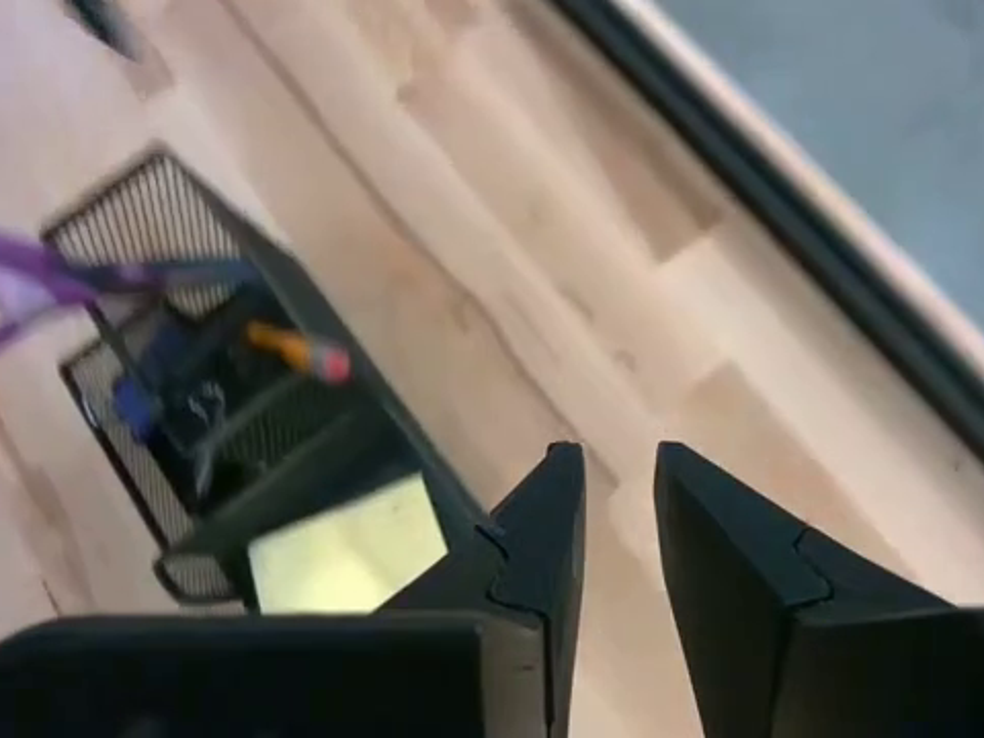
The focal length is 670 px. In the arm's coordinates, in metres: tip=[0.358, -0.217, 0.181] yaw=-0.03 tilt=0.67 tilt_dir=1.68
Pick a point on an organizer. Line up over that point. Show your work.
Organizer: at (247, 443)
Spot straight below the gripper: (641, 541)
Gap right in the image: about -0.167 m
Gap up in the image: about 0.040 m
Image right, in the arm's axes = (cos(yaw), sin(yaw)) = (cos(-0.03), sin(-0.03)) = (1.000, -0.030)
Image up, in the arm's axes = (-sin(yaw), cos(yaw)) = (0.030, 1.000)
Move = gap right * image right + gap up * image up = -0.167 * (1.000, -0.030) + 0.040 * (0.030, 1.000) = (-0.166, 0.045) m
Goal = tip + move = (0.358, -0.217) + (-0.166, 0.045) = (0.192, -0.172) m
Length of the move = sqrt((-0.166)^2 + 0.045^2) = 0.172 m
Lined up already (within 0.02 m)? 0.172 >= 0.02, so no
